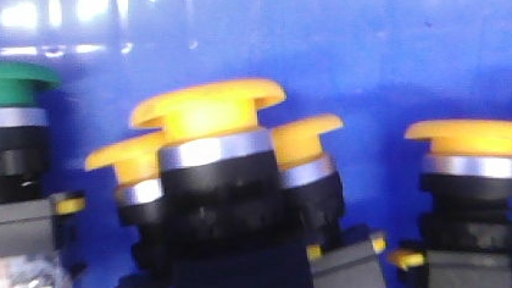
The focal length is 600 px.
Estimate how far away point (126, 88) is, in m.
0.193
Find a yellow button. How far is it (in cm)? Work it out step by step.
Position in the image: (222, 108)
Edges: (132, 124), (284, 96)
Size in pixels = √((284 - 132)² + (124 - 96)²) = 155 px
Actual size ≈ 3.7 cm
Distance from the camera = focal length · actual size / size in pixels = 600 · 3.7 / 155 = 14.3 cm
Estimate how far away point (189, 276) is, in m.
0.137
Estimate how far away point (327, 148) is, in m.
0.196
